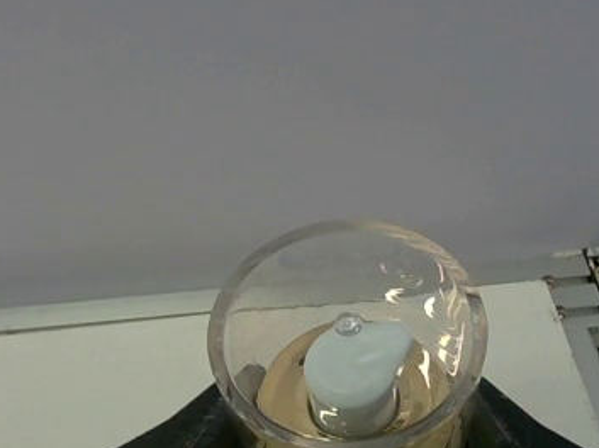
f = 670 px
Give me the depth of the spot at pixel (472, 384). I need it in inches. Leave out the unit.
4.0
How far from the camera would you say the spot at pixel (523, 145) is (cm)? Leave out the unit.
43.6
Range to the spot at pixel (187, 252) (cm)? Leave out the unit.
49.1
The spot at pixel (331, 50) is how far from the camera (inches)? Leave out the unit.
15.0
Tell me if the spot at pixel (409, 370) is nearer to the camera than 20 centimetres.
Yes
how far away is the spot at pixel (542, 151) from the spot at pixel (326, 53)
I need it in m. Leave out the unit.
0.164
